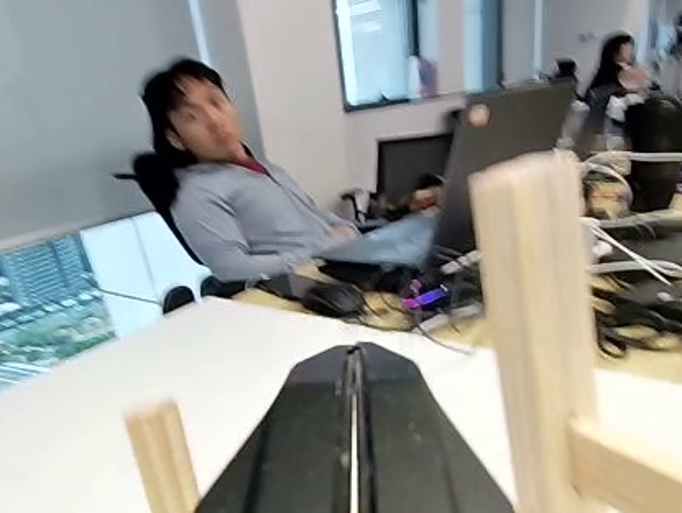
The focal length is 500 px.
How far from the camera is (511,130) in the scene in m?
0.72

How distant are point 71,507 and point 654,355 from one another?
0.55 m

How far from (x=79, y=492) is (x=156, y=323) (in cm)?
35.5

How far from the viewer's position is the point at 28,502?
1.301ft

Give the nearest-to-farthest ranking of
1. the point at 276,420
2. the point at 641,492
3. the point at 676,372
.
1. the point at 276,420
2. the point at 641,492
3. the point at 676,372

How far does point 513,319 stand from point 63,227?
5.501ft

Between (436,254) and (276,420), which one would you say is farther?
(436,254)

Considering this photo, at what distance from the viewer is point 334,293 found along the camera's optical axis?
72.3cm

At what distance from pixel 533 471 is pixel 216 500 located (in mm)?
150

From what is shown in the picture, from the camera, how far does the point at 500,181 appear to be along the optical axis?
0.16 meters

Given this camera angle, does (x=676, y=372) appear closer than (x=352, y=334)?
Yes

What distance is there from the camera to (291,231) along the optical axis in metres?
1.30

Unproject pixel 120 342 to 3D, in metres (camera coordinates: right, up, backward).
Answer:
(-0.303, -0.120, -0.687)

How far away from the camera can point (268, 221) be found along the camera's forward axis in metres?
1.28

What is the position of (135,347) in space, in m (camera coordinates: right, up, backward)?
(-0.273, -0.122, -0.662)

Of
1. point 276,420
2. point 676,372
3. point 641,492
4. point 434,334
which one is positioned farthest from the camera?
point 434,334

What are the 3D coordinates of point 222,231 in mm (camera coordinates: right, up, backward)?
(-270, 55, -1167)

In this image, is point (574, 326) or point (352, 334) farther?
point (352, 334)

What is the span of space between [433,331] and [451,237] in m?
0.18

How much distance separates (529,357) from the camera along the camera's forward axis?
0.17m

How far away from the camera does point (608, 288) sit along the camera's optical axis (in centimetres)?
61.3

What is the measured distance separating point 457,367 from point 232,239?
0.77m

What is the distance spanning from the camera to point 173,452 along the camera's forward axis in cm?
21.2
